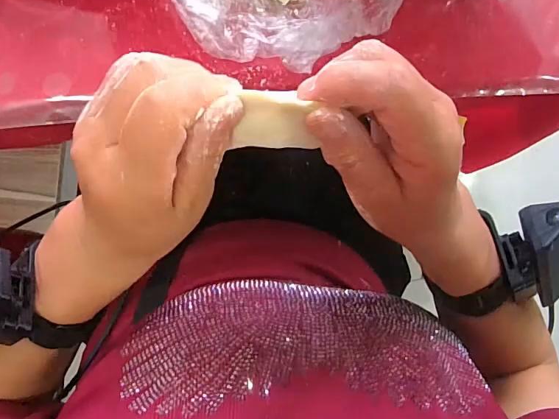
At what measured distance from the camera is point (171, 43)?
0.286 metres

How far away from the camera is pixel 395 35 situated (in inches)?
12.59

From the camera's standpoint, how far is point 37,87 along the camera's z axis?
0.888 feet

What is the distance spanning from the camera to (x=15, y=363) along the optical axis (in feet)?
0.748

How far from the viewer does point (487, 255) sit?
0.245 meters

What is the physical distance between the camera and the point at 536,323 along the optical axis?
0.280 m

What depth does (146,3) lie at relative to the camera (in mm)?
283
